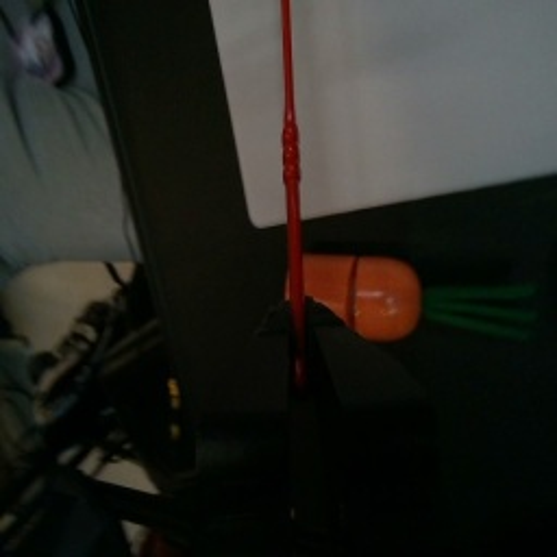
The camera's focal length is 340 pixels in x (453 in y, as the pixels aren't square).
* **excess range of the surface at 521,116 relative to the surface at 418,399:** 0.090m
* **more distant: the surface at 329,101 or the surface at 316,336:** the surface at 329,101
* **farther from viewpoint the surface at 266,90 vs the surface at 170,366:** the surface at 170,366
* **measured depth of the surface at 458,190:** 0.184m
